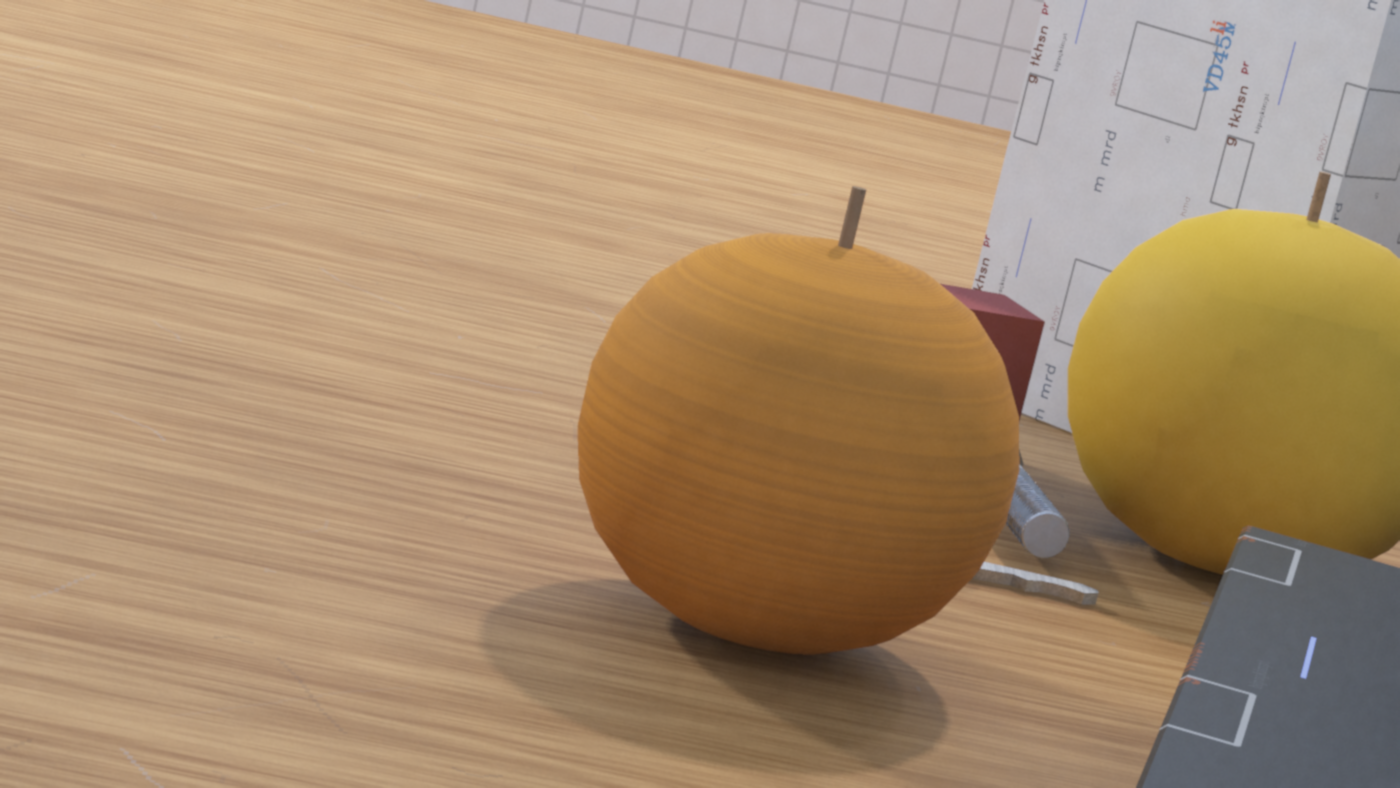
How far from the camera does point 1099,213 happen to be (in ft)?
2.497

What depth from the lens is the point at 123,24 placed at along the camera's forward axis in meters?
1.069

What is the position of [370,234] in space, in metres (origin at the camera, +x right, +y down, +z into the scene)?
(-0.084, -0.041, 0.813)

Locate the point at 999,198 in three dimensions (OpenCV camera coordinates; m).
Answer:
(0.073, -0.048, 0.780)

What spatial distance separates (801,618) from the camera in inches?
20.27

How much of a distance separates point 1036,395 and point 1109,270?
3.7cm

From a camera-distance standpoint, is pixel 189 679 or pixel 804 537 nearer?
pixel 189 679

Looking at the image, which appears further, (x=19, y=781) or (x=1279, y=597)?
(x=1279, y=597)

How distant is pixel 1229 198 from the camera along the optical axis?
738 millimetres

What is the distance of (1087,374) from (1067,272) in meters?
0.119

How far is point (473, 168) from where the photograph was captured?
947 millimetres

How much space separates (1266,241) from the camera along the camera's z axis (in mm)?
640

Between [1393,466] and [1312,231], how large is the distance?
0.051 metres

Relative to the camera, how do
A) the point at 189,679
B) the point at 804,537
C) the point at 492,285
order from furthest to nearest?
1. the point at 492,285
2. the point at 804,537
3. the point at 189,679

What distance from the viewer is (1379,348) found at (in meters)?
0.628

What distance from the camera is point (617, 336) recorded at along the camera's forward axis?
527 mm

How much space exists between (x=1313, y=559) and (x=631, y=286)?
1.124 feet

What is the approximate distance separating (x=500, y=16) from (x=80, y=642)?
0.890 meters

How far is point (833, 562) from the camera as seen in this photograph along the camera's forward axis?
508 millimetres

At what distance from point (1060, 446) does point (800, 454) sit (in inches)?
10.24

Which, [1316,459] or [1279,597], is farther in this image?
[1316,459]

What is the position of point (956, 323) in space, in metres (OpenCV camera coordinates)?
(0.042, -0.012, 0.522)

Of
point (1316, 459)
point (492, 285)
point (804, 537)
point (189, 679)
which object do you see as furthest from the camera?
point (492, 285)
